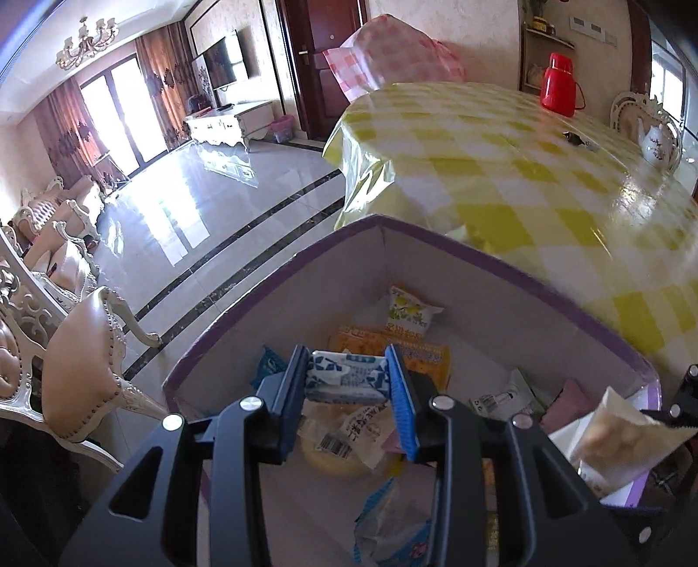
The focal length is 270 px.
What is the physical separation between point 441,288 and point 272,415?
0.22 metres

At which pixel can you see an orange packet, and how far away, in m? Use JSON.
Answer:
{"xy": [419, 353], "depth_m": 0.230}

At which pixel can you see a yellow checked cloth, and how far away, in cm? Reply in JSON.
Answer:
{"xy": [524, 175], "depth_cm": 25.2}

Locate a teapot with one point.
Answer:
(657, 142)

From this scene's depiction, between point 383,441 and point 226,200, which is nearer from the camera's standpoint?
point 383,441

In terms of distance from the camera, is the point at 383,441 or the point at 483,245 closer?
the point at 383,441

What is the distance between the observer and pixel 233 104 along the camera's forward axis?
293.2 centimetres

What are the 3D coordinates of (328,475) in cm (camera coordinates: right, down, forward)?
(-1.6, 16.1, 18.8)

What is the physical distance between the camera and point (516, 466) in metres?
0.05

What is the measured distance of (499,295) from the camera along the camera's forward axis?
0.20m

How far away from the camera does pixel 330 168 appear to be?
2023 mm

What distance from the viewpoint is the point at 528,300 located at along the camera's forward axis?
18.1 cm

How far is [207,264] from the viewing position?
144.7cm

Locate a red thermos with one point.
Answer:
(559, 85)

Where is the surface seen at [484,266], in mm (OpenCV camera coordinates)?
(112, -17, 199)

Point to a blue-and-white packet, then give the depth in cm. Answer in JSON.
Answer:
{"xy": [345, 377], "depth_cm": 10.9}

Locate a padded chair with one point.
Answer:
(79,358)

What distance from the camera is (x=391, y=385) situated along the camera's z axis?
106mm

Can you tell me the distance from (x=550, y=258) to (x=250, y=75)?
11.684 ft

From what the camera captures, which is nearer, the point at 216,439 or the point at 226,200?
the point at 216,439

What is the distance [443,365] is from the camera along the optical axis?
22.2 cm

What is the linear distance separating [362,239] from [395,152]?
0.452 feet

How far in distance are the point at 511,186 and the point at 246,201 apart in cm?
194.8
